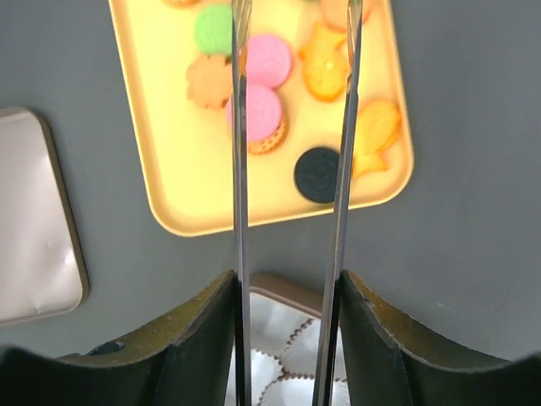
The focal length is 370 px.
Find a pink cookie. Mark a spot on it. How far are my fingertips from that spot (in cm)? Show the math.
Where the fingertips would meet: at (287, 276), depth ≈ 14.9 cm
Pink cookie: at (269, 60), depth ≈ 29.8 cm
Ahead = object depth - fingertip depth = 29.8 - 14.9 = 14.9 cm
Right of the fingertips ≈ -1.9 cm
Down from the fingertips ≈ -15.4 cm
Total distance = √(ahead² + right² + down²) = √(14.9² + (-1.9)² + (-15.4)²) = 21.5 cm
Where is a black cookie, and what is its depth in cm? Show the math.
Position in the image: (319, 175)
Edge pixels: (313, 202), (318, 147)
Size in the image = √((318 - 313)² + (202 - 147)²) = 55 px
Physical size ≈ 4.4 cm
Distance from the camera = focal length × physical size / size in the image = 370 × 4.4 / 55 = 29.6 cm
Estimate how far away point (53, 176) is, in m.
0.33
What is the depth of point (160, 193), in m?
0.32
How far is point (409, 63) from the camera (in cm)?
29.8
